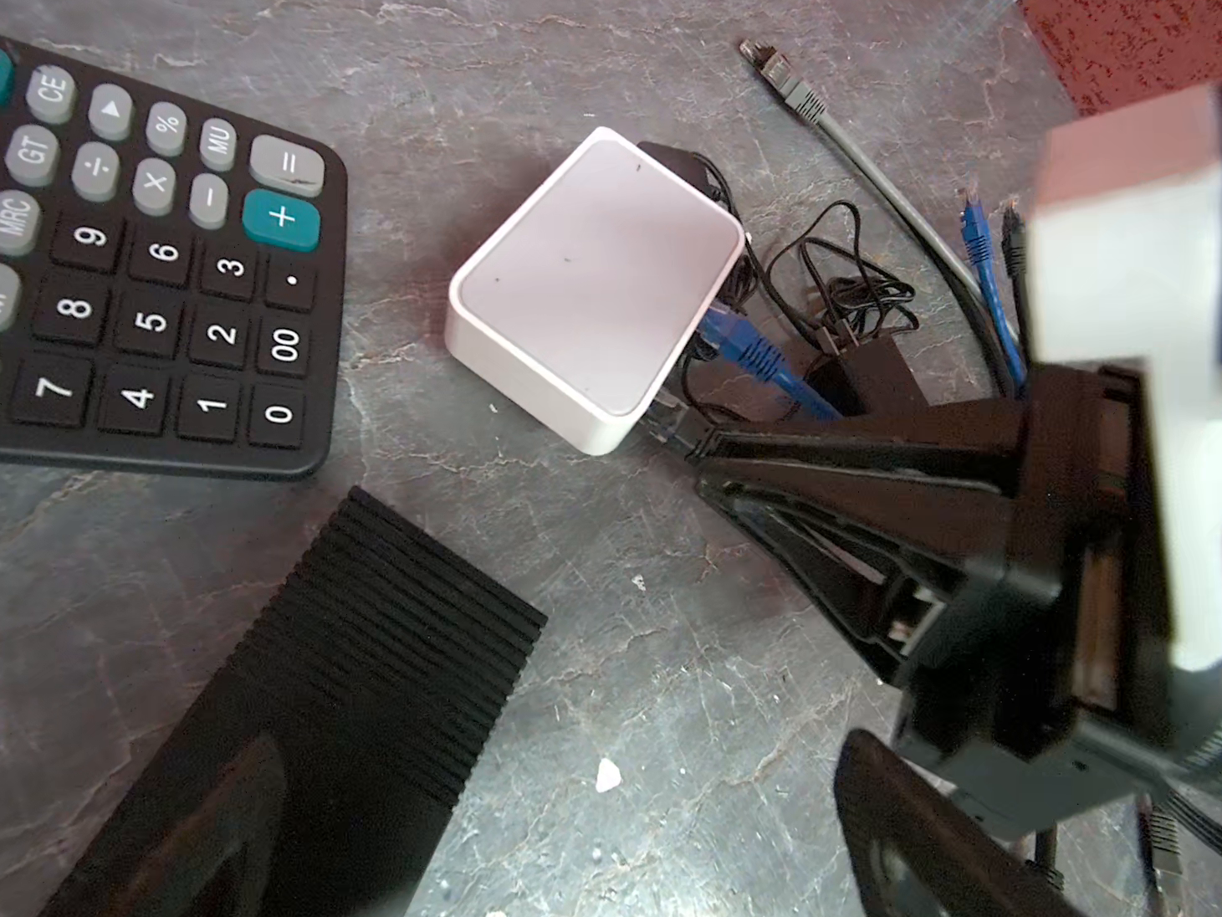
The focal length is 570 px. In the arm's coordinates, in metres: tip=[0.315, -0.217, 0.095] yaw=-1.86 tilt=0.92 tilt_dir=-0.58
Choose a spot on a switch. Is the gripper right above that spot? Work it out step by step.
Switch: pixel (595, 284)
Going straight down, the gripper lands at: (472, 746)
Error right in the picture ~ 0.030 m
Error up in the picture ~ 0.127 m
Picture right, in the arm's axes = (cos(yaw), sin(yaw)) = (cos(-1.86), sin(-1.86)) = (-0.285, -0.958)
Picture up, in the arm's axes = (-sin(yaw), cos(yaw)) = (0.958, -0.285)
Move = error right * picture right + error up * picture up = 0.030 * (-0.285, -0.958) + 0.127 * (0.958, -0.285) = (0.113, -0.065) m
Target = tip + move = (0.315, -0.217) + (0.113, -0.065) = (0.428, -0.282) m
Length of the move = sqrt(0.113**2 + (-0.065)**2) = 0.130 m
Lined up (within 0.02 m)? 0.130 >= 0.02, so no
